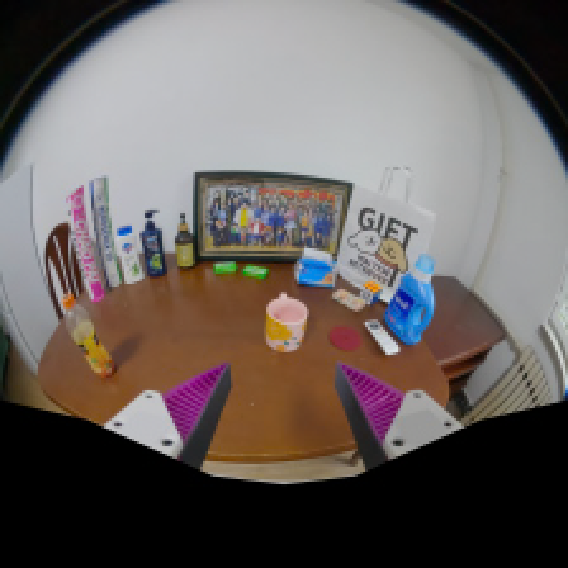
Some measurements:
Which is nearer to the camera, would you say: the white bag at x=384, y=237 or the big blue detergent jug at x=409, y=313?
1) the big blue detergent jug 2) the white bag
1) the big blue detergent jug
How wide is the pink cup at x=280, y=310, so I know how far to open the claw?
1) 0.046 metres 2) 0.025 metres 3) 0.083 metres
3) 0.083 metres
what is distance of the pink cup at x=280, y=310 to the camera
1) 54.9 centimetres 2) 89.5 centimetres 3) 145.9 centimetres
1) 54.9 centimetres
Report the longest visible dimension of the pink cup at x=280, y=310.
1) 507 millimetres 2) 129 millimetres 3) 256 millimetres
2) 129 millimetres
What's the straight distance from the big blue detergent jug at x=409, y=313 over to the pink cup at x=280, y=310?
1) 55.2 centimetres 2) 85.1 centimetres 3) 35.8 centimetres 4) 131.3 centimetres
3) 35.8 centimetres
